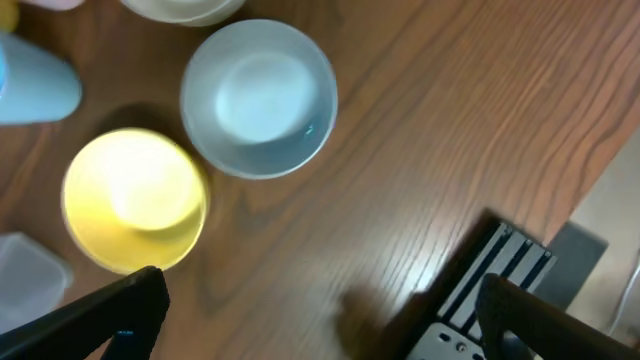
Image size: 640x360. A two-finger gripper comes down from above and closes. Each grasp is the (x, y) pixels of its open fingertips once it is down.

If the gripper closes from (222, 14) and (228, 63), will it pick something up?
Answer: No

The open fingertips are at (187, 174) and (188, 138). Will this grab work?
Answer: No

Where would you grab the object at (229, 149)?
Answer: [[222, 176], [243, 138]]

